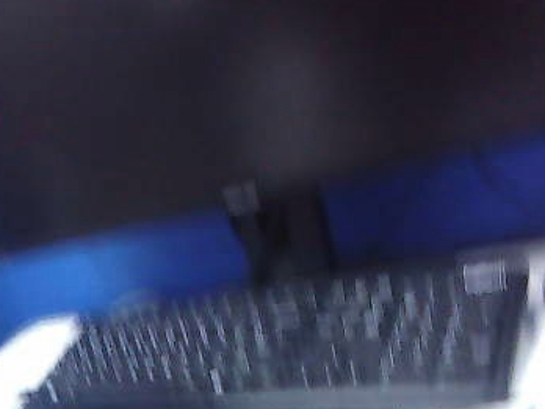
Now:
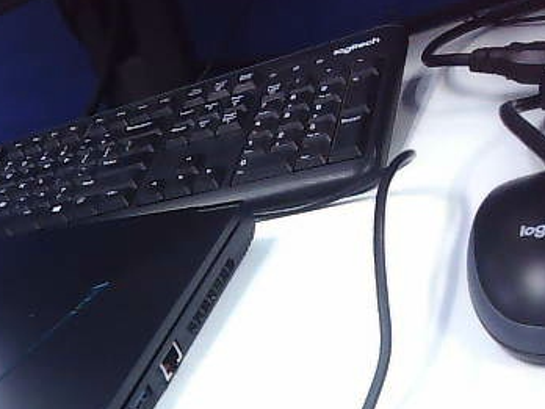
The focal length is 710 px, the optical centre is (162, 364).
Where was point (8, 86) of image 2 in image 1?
[165, 251]
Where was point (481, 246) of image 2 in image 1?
out of view
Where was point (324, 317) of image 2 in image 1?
out of view
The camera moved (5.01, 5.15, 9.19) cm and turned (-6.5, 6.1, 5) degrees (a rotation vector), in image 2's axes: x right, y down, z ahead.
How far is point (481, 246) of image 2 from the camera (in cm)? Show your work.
Same point in image 1: out of view, so can't triangulate
Depth ≈ 24.6 cm
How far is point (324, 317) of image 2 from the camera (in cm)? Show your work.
Same point in image 1: out of view, so can't triangulate
Depth ≈ 29.9 cm
